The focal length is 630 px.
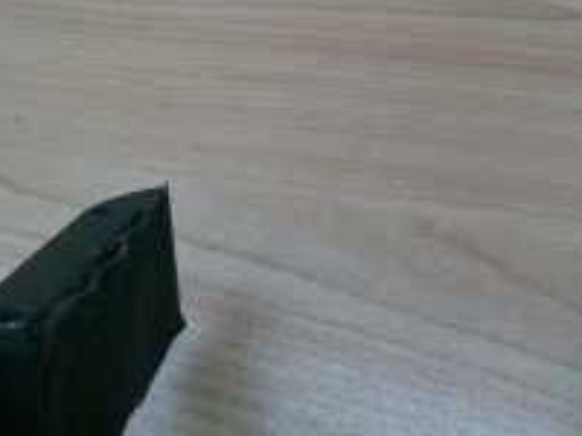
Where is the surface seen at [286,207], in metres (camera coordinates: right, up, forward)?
(0.000, 0.002, 0.121)

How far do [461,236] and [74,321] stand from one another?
0.224 ft

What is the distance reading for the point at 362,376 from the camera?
0.10 m

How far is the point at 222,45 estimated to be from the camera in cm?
14.3

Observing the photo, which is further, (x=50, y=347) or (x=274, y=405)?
(x=274, y=405)

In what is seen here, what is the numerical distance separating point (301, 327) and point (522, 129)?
0.06m

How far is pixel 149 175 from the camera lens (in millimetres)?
130

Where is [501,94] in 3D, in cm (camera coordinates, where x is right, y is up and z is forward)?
(4.3, 2.5, 12.4)

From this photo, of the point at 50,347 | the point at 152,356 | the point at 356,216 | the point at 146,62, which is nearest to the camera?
the point at 50,347

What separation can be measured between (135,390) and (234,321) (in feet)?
0.10

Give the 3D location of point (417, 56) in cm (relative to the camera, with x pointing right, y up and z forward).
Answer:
(2.7, 3.5, 13.2)

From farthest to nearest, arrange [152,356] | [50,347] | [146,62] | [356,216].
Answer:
[146,62], [356,216], [152,356], [50,347]

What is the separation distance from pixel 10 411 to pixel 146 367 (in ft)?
0.08

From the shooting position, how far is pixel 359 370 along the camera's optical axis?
10.4cm

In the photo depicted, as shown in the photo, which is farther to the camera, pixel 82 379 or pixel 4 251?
pixel 4 251

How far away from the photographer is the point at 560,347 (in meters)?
0.10

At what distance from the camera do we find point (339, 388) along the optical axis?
103 mm

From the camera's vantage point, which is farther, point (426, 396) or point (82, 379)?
point (426, 396)

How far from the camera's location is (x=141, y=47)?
0.481 ft

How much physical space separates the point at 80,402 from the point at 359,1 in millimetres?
106

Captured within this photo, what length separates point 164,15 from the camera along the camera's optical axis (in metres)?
0.15

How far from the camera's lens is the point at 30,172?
13.5 cm

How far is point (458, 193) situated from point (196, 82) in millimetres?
62
